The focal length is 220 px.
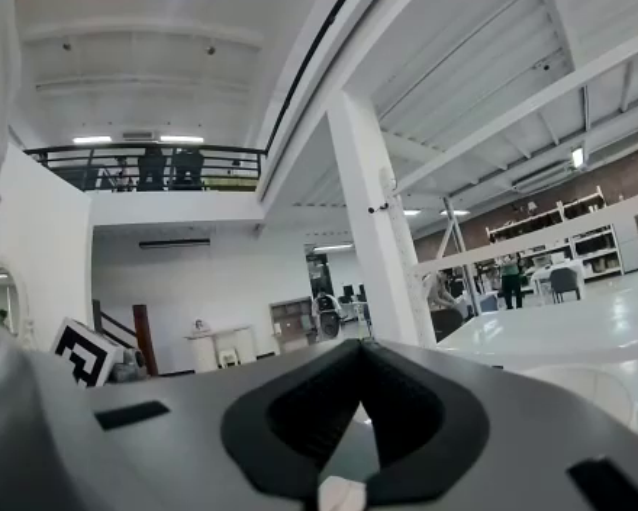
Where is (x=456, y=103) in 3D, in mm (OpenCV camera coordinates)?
(1288, -1471, 1565)

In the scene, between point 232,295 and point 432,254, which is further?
point 432,254

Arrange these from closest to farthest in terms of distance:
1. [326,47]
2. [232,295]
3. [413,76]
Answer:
[326,47]
[413,76]
[232,295]

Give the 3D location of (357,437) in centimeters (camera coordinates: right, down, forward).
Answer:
(22.8, 134.5, 137.0)

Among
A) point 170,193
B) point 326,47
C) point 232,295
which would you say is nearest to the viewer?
point 326,47

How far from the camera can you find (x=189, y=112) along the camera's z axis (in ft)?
16.83

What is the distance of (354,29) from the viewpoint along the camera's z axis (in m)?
0.97

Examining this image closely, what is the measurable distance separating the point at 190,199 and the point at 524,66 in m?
4.33

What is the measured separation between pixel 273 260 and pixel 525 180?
5556mm

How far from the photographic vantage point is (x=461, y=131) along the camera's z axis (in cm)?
200.0

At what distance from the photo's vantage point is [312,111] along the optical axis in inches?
61.28

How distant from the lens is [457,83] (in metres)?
1.32

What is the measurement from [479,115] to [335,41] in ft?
5.89

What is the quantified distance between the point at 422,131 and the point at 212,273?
417.4cm

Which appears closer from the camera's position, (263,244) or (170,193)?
(170,193)

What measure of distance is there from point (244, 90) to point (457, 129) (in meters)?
5.39

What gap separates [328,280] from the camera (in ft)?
18.88

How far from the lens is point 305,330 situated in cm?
456.6

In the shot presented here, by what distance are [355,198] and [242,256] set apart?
144.87 inches

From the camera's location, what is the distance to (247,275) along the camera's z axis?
14.294ft

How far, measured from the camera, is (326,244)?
17.606ft

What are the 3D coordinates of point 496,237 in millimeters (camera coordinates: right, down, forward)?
(4136, -353, 4116)

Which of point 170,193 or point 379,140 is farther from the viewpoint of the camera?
point 170,193
